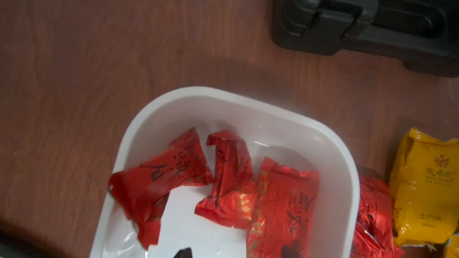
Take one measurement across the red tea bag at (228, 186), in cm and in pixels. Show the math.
True size ≈ 7.4 cm
Endpoints: (222, 224), (237, 136)
Size in pixels = √((237 - 222)² + (224 - 136)²) = 89 px
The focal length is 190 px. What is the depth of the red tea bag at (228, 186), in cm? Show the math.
Depth = focal length × true size / size in pixels = 190 × 7.4 / 89 = 15.8 cm
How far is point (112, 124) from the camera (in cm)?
17.9
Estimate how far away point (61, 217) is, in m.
0.170
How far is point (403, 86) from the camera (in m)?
0.222
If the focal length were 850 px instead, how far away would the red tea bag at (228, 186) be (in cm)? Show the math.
Depth = focal length × true size / size in pixels = 850 × 7.4 / 89 = 70.7 cm
